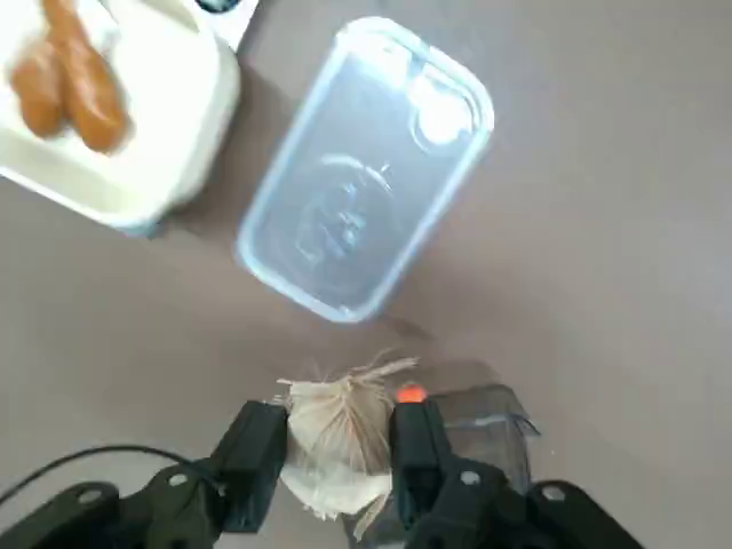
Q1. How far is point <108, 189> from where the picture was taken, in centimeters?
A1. The camera is 25.7 cm from point <108, 189>.

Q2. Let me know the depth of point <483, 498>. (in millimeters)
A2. The camera is 92 mm from point <483, 498>.

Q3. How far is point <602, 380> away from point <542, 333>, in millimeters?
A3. ~62 mm

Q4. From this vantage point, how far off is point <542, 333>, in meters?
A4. That's 0.326 m.

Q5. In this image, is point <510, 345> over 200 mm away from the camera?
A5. Yes

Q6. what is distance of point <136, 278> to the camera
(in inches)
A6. Around 13.2 in.

